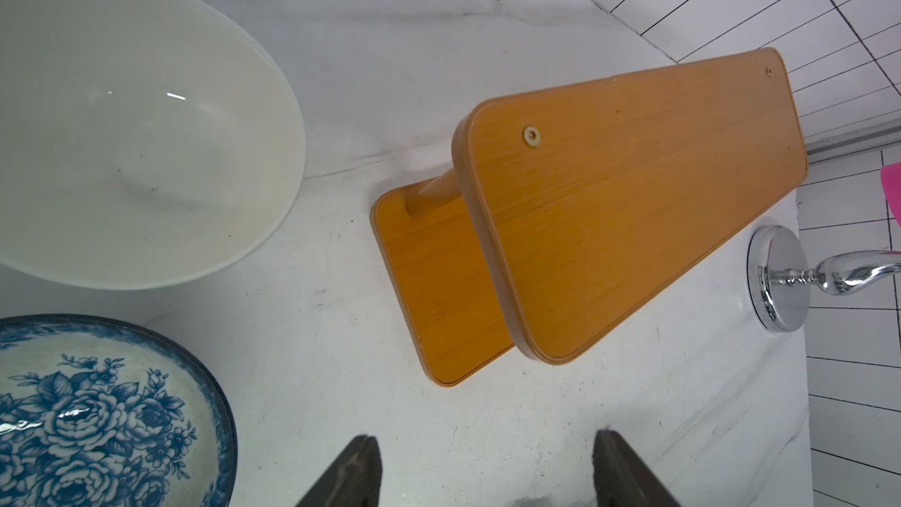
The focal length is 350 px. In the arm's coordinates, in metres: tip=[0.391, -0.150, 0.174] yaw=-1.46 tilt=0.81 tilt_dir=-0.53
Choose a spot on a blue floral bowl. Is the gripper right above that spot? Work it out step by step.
Blue floral bowl: pixel (96, 425)
Spot straight below the gripper: (348, 363)
Error right in the image: about -0.111 m
Error up in the image: about -0.015 m
Image right, in the arm's axes = (cos(yaw), sin(yaw)) = (cos(-1.46), sin(-1.46)) = (0.111, -0.994)
Image up, in the arm's axes = (-sin(yaw), cos(yaw)) = (0.994, 0.111)
Move = error right * image right + error up * image up = -0.111 * (0.111, -0.994) + (-0.015) * (0.994, 0.111) = (-0.027, 0.109) m
Target = tip + move = (0.391, -0.150) + (-0.027, 0.109) = (0.364, -0.041) m
Length of the move = sqrt((-0.027)^2 + 0.109^2) = 0.112 m
Lined up (within 0.02 m)? 0.112 >= 0.02, so no
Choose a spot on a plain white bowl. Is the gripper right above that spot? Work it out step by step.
Plain white bowl: pixel (131, 131)
Spot straight below the gripper: (348, 363)
Error right in the image: about -0.114 m
Error up in the image: about 0.118 m
Image right, in the arm's axes = (cos(yaw), sin(yaw)) = (cos(-1.46), sin(-1.46)) = (0.111, -0.994)
Image up, in the arm's axes = (-sin(yaw), cos(yaw)) = (0.994, 0.111)
Move = error right * image right + error up * image up = -0.114 * (0.111, -0.994) + 0.118 * (0.994, 0.111) = (0.105, 0.126) m
Target = tip + move = (0.391, -0.150) + (0.105, 0.126) = (0.496, -0.024) m
Length of the move = sqrt(0.105^2 + 0.126^2) = 0.164 m
Lined up (within 0.02 m)? 0.164 >= 0.02, so no
